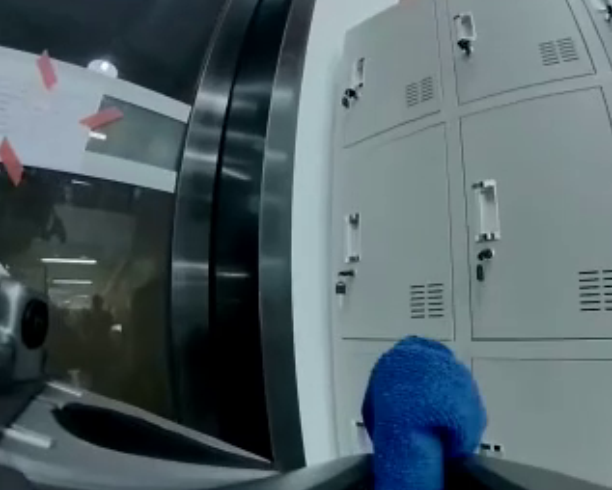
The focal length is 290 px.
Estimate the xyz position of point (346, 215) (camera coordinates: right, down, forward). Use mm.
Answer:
(89, -69, 680)

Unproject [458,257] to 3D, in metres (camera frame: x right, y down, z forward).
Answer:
(0.251, 0.013, 0.448)

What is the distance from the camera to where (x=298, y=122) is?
736 mm

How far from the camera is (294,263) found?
2.171 ft

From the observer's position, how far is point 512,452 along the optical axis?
0.964 feet

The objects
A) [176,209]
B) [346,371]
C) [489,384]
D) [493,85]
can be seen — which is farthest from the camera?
[176,209]

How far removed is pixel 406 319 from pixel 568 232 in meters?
0.320

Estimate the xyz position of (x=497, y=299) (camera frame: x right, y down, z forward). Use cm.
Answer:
(29.0, 7.7, 37.9)

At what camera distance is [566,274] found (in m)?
0.304

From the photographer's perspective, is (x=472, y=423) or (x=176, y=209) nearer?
(x=472, y=423)

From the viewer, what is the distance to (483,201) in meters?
0.434

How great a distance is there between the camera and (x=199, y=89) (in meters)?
0.837

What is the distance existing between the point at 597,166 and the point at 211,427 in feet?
3.066

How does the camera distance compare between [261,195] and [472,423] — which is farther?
[261,195]

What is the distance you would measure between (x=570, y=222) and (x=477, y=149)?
8.47 inches

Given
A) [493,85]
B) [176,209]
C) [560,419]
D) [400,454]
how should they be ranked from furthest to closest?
[176,209] → [493,85] → [560,419] → [400,454]

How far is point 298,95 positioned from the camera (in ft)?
2.403

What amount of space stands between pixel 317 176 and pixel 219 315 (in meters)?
0.400

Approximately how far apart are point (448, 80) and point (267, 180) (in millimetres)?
424

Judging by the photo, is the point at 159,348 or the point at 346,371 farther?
the point at 159,348

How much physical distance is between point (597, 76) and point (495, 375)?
0.553 m

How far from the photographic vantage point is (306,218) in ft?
2.328

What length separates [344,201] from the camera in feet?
2.275
